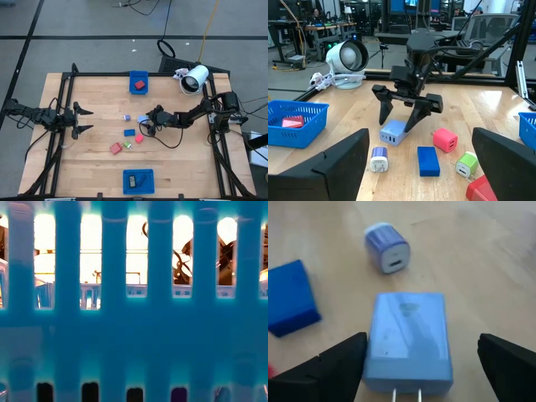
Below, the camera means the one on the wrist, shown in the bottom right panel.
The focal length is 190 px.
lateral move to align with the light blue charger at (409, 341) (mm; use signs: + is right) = -7
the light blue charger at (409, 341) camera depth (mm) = 99
